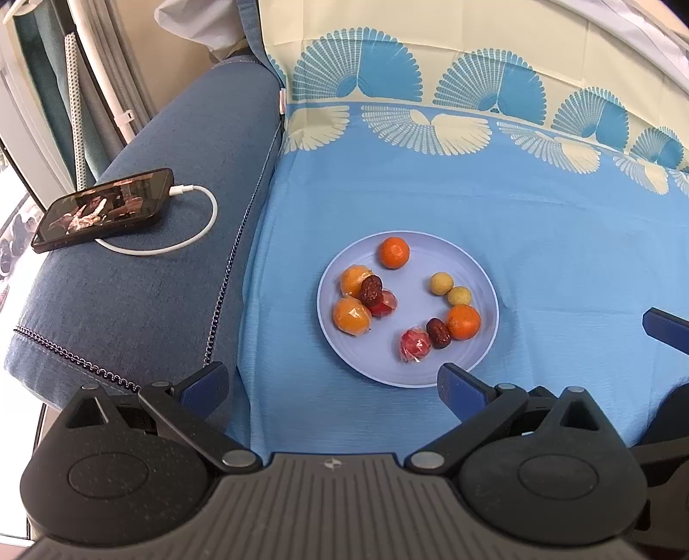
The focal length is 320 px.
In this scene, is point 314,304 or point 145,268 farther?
point 314,304

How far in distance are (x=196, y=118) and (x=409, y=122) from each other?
419 mm

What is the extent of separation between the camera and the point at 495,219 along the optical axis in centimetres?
42.9

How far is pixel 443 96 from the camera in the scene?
1.833 ft

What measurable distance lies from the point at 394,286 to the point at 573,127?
661 mm

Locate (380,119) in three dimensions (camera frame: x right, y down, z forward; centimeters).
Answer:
(9.2, -34.3, 58.7)

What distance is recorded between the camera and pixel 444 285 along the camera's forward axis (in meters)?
0.348

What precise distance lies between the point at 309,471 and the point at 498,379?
30.1cm

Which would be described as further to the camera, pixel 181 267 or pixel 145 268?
pixel 181 267

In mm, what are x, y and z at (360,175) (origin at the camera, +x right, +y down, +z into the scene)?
(41, -185, 503)

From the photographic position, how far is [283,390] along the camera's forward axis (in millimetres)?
304

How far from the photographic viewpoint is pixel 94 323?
0.194 m

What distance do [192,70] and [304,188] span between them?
24.89 inches

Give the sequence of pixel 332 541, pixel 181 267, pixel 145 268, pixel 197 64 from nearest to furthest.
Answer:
pixel 332 541 < pixel 145 268 < pixel 181 267 < pixel 197 64

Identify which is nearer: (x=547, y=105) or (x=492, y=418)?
(x=492, y=418)

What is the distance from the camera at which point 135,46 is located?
60.2cm

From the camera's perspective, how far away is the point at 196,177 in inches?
12.26

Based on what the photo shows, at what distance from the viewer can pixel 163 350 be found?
22.9cm

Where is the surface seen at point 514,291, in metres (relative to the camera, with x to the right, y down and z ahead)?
(0.224, 0.004, 0.355)

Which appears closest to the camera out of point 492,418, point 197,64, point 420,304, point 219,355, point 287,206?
point 492,418

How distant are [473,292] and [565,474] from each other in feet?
1.060

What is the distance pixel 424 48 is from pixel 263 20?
0.329 m

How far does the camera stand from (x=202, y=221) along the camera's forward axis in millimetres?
285
